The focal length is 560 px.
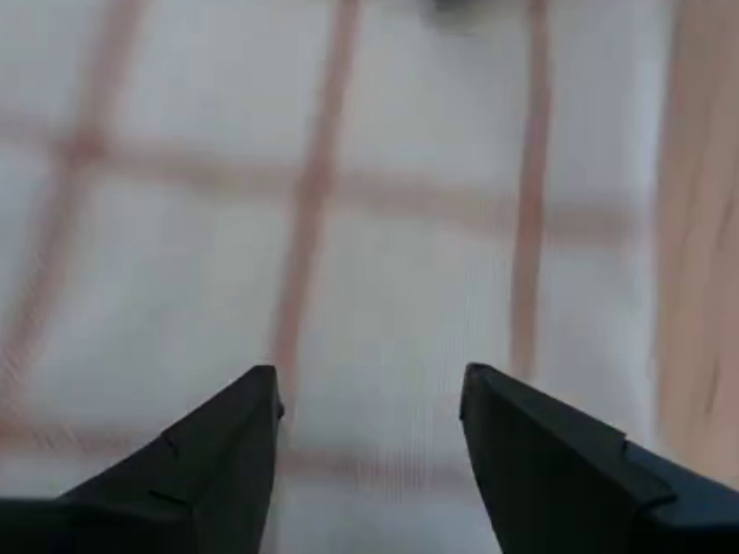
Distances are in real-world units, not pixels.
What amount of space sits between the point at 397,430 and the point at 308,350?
3.1cm

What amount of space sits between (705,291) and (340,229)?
115 millimetres

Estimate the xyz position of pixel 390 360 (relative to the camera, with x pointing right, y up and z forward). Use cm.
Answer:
(0.5, -2.3, 15.1)

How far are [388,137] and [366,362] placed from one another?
0.218ft

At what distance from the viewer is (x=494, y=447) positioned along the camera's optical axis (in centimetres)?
9.2

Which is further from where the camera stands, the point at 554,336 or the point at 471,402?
the point at 554,336

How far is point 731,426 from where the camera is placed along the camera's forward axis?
0.570ft

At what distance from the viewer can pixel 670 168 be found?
19.2 cm

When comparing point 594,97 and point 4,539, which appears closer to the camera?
point 4,539

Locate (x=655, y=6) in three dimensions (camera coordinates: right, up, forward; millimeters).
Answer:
(98, 94, 209)

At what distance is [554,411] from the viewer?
0.085 meters

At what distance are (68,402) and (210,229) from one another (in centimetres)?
5.6

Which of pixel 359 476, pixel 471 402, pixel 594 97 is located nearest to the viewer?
pixel 471 402

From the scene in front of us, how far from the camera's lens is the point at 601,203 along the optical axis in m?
0.182

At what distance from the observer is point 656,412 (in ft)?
0.552

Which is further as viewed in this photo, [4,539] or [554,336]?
[554,336]

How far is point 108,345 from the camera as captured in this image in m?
0.133

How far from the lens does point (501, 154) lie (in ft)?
0.579

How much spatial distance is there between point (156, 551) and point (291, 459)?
3.67 inches

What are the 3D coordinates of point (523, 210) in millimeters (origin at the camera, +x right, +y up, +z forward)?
(45, 20, 174)

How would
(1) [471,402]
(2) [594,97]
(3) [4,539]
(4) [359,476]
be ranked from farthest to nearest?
(2) [594,97], (4) [359,476], (1) [471,402], (3) [4,539]

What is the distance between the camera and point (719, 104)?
0.671 ft
